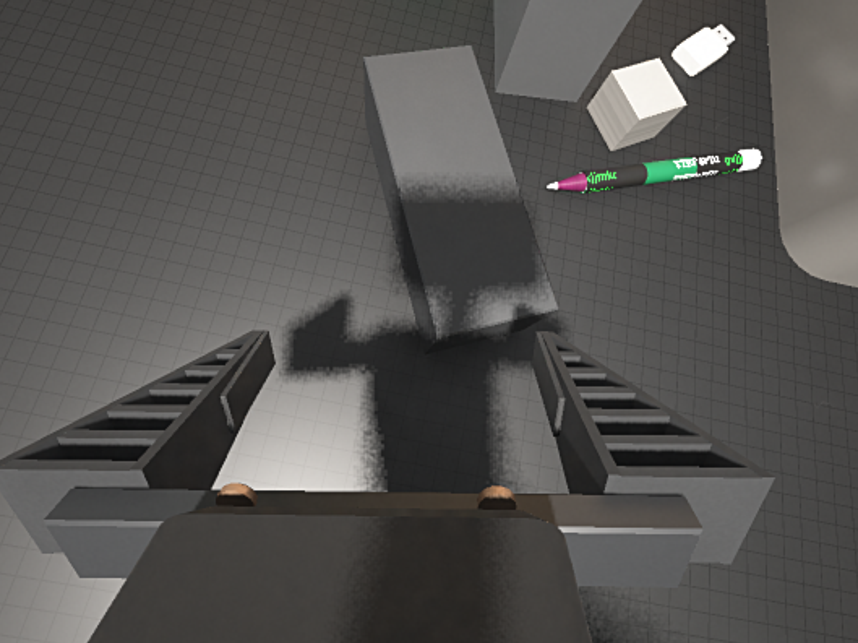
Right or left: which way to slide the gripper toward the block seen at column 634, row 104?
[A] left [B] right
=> B
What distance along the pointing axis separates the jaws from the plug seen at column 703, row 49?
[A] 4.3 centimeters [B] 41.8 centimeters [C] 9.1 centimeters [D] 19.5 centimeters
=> D
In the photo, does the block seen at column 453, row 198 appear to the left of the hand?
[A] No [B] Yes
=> A
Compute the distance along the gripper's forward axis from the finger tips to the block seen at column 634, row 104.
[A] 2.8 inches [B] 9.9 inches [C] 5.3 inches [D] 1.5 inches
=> C
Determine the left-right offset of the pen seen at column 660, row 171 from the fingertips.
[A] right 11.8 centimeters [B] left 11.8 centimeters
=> A
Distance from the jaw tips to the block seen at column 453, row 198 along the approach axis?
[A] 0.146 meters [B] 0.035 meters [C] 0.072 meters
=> C
